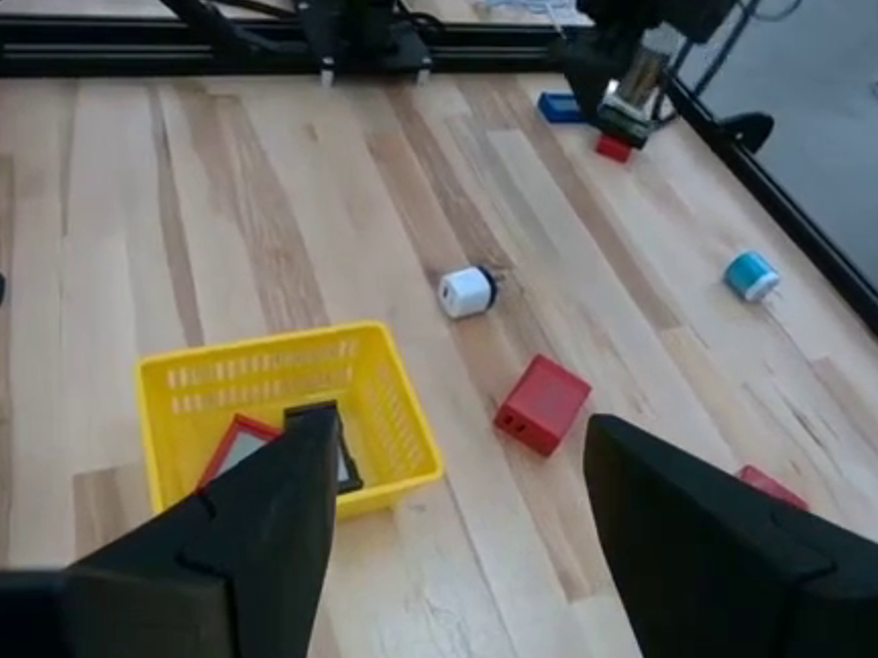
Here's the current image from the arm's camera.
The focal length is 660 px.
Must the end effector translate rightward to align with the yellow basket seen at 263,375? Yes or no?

no

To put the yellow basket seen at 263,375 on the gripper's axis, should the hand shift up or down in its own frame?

down

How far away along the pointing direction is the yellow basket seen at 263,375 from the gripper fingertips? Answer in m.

0.282

